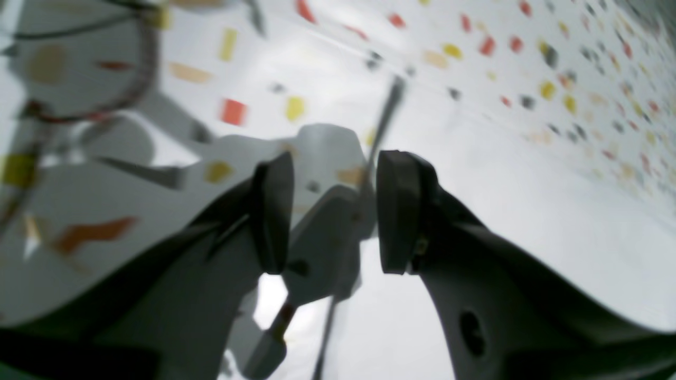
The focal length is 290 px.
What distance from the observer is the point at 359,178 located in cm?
12.7

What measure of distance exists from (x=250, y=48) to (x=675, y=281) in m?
0.40

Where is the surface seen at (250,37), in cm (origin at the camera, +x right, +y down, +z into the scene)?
(-3.6, -6.0, 11.0)

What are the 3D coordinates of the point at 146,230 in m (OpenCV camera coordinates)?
(-0.066, 0.012, 0.095)

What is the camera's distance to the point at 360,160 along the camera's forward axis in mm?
128

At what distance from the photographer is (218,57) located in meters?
0.11

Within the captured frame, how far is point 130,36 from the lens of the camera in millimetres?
95

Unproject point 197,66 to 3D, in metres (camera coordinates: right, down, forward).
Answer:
(-0.053, -0.046, 0.103)

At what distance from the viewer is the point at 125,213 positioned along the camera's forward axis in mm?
93

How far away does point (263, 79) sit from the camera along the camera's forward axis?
0.368ft

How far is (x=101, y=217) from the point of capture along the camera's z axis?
0.293ft

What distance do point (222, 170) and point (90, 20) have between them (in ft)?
0.20

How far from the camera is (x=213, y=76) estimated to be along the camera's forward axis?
0.10m

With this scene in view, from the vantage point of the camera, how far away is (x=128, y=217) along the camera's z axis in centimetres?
9.3
